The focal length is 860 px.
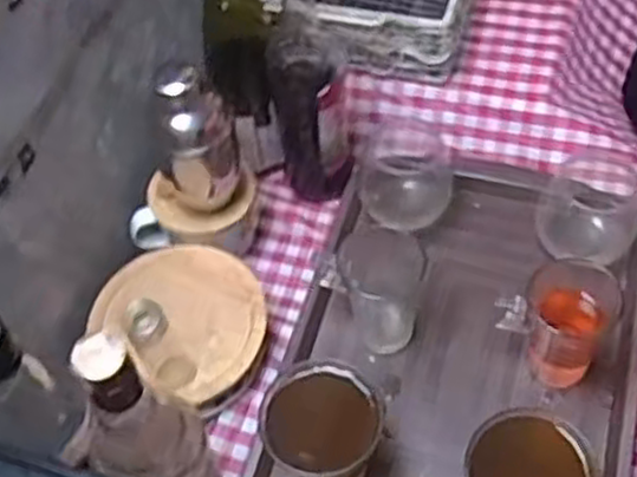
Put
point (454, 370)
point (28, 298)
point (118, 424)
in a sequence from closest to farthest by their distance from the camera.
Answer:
point (118, 424) → point (28, 298) → point (454, 370)

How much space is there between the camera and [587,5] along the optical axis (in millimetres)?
955

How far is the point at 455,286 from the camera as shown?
80.2 centimetres

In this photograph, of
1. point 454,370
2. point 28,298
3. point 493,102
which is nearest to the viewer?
point 28,298

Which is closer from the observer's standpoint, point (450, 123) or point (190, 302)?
point (190, 302)

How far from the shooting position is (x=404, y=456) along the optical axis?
0.708 meters

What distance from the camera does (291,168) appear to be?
875 mm

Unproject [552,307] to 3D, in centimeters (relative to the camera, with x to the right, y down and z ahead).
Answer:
(20.0, 5.9, 72.7)

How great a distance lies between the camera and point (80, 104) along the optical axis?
70.4cm

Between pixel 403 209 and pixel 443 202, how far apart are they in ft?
0.152

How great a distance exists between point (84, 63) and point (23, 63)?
0.088 m

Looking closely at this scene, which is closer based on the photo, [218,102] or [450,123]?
[218,102]

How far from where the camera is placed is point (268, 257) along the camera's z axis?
841mm

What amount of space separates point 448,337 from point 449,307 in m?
0.031

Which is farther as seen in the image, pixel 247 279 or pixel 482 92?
pixel 482 92

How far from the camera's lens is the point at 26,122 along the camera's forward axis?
640mm

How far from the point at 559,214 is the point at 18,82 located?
0.497 metres

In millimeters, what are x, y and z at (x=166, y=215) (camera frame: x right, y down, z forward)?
(-137, -21, 780)

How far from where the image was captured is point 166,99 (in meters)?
0.677

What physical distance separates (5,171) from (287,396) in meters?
0.260

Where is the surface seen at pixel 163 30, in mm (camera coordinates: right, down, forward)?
(-144, -195, 808)

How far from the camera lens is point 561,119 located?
2.819 feet

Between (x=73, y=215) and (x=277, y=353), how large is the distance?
0.213 m
